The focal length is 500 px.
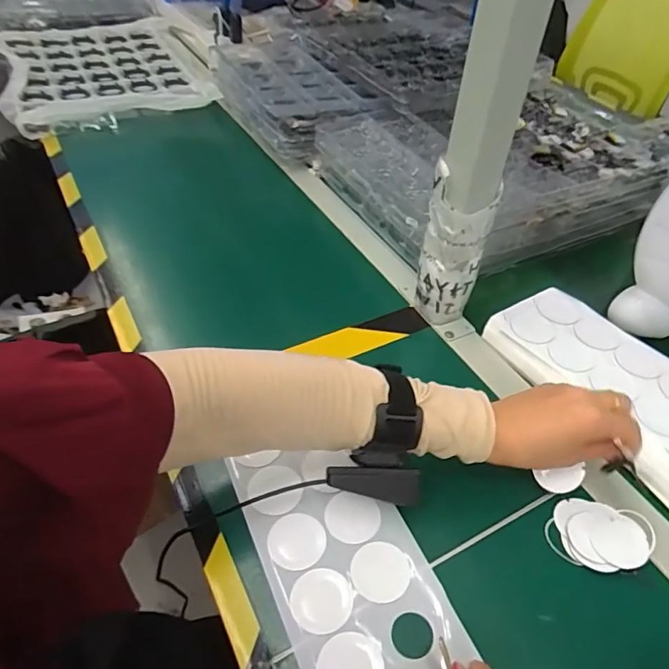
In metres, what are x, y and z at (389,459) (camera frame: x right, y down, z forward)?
(0.041, 0.092, 0.360)

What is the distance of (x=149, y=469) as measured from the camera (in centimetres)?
26.4

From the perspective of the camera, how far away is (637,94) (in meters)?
1.567

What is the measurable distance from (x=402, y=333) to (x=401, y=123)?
37.2 centimetres

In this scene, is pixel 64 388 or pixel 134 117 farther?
pixel 134 117

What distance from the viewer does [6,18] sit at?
106.5 centimetres

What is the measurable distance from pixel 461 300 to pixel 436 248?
0.218ft

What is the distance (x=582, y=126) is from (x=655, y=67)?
1.087 metres

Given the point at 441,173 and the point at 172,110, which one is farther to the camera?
the point at 172,110

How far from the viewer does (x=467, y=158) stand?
0.425m

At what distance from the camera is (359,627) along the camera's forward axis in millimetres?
325

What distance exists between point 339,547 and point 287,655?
78 mm

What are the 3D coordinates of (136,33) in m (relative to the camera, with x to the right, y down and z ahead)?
(-0.402, -0.613, 1.086)

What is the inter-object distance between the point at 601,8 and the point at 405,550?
2001 millimetres

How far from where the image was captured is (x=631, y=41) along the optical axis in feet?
5.221

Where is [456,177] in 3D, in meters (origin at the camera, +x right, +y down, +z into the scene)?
(0.107, -0.136, 0.442)

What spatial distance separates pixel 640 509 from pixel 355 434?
25.4cm

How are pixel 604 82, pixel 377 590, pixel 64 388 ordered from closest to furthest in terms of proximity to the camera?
pixel 64 388
pixel 377 590
pixel 604 82

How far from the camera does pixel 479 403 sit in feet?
1.186

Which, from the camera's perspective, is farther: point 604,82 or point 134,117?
point 604,82

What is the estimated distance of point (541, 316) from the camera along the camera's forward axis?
1.704 ft

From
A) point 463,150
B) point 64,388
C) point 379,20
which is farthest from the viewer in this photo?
point 379,20

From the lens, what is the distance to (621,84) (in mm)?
1608
